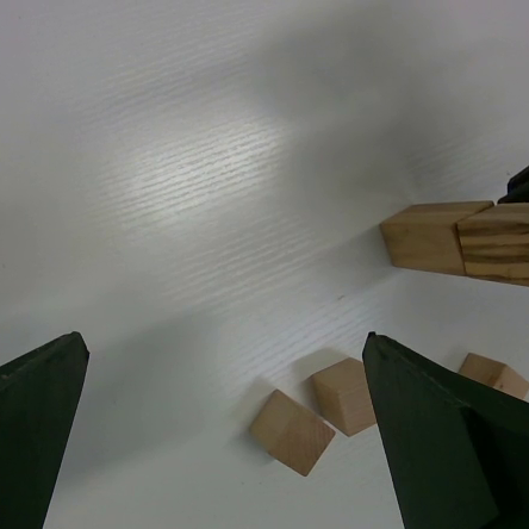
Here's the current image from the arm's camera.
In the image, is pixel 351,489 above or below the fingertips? Pixel 351,489 appears below the fingertips in the image.
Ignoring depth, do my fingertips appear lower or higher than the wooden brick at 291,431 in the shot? The fingertips are higher in the shot.
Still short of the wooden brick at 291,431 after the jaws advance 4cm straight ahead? no
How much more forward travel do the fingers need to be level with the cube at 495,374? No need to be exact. Still 6cm.
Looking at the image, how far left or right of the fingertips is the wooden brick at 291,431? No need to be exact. Around 3cm right.
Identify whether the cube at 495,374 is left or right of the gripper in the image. That's right.
